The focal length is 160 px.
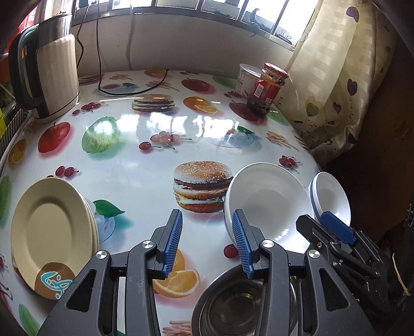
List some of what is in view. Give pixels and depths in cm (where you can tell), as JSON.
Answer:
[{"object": "glossy fruit-and-burger-print counter", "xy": [145, 165], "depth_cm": 21.9}, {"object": "cream electric kettle", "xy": [52, 75]}, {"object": "round stainless-steel bowl", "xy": [233, 310]}]

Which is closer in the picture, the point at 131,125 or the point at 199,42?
the point at 131,125

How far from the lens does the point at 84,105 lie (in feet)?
0.845

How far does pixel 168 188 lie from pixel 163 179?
0.63 inches

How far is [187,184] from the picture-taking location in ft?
0.721

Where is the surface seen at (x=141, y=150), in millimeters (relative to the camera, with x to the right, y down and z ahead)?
(-100, -36, 232)

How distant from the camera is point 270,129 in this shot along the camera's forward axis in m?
0.361

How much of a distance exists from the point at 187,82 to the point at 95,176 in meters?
0.358

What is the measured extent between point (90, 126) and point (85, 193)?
143mm

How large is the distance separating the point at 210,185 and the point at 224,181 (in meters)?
0.025

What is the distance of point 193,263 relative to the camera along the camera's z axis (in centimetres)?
16.2

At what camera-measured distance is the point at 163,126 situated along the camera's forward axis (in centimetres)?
27.2

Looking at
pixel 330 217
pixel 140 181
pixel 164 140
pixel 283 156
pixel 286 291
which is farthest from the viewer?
pixel 283 156

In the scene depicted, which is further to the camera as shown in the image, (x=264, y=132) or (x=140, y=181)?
(x=264, y=132)

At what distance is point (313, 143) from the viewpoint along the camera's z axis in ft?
1.655

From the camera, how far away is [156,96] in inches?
12.87

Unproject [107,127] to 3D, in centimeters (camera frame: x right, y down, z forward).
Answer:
(-17.7, -8.3, 23.9)

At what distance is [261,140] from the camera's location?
32.4 cm
